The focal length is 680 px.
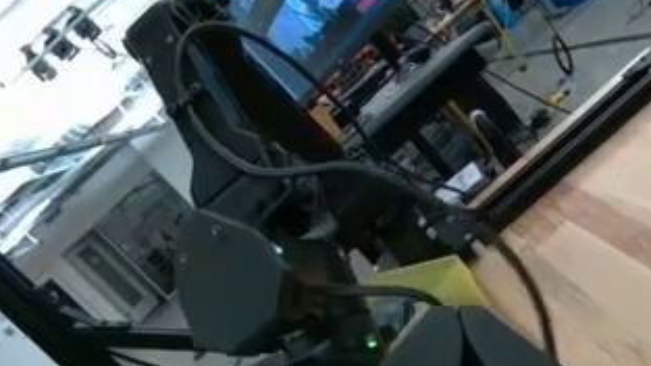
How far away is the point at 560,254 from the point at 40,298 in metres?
0.564

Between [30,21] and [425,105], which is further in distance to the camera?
[30,21]

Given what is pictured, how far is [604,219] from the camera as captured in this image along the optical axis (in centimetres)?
58.4

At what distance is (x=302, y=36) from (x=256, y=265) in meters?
1.049

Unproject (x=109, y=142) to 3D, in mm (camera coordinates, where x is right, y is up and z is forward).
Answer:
(-1508, 279, 4958)

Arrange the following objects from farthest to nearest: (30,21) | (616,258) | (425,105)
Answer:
(30,21) > (425,105) > (616,258)

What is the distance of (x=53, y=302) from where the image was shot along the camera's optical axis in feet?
2.564

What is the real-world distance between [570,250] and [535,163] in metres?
0.238

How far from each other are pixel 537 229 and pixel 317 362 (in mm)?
376

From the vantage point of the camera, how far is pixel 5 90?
4.682 meters

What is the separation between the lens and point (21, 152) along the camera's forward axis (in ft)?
15.502

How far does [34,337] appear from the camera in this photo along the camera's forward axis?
2.524 ft

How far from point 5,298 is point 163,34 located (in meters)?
0.404

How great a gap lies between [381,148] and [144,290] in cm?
378.1

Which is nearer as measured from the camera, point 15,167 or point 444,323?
point 444,323

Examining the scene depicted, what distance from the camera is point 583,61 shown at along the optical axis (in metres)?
4.939

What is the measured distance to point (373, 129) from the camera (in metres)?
1.356

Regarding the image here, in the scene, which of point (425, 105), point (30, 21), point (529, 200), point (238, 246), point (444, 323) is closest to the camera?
point (444, 323)

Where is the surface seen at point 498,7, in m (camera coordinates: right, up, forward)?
(1.446, 1.456, 5.553)

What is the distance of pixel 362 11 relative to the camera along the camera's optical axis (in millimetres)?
1177

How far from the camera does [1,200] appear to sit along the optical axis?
475.8cm

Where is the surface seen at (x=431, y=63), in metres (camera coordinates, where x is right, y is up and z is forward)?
(0.215, 0.237, 1.341)

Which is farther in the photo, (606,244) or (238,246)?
(606,244)
